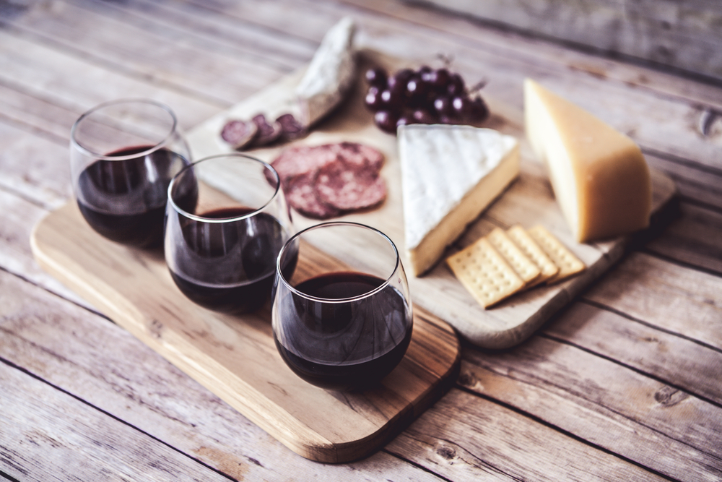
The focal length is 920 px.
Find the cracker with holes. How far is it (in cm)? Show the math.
Pixel: (484, 273)
Edge pixels: (458, 252), (512, 293)
Apparent size = sqrt((512 - 458)**2 + (293 - 252)**2) = 68 px
Physical size ~ 5.3 cm
Depth = focal length * physical size / apparent size = 920 * 5.3 / 68 = 71.7 cm
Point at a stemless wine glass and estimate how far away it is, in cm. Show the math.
Pixel: (342, 308)
Edge pixels: (339, 389), (345, 223)
Apparent size = sqrt((345 - 339)**2 + (389 - 223)**2) = 166 px
Physical size ~ 10.7 cm
Depth = focal length * physical size / apparent size = 920 * 10.7 / 166 = 59.3 cm
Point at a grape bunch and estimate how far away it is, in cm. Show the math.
Pixel: (422, 98)
Edge pixels: (367, 94), (485, 104)
Apparent size = sqrt((485 - 367)**2 + (104 - 94)**2) = 118 px
Physical size ~ 11.1 cm
Depth = focal length * physical size / apparent size = 920 * 11.1 / 118 = 86.5 cm
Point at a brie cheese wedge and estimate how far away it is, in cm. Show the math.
Pixel: (450, 183)
Edge pixels: (411, 266), (480, 128)
Apparent size = sqrt((480 - 411)**2 + (266 - 128)**2) = 154 px
Physical size ~ 12.9 cm
Depth = focal length * physical size / apparent size = 920 * 12.9 / 154 = 77.1 cm
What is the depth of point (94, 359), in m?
0.686
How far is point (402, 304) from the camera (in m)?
0.595
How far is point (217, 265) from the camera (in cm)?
63.3
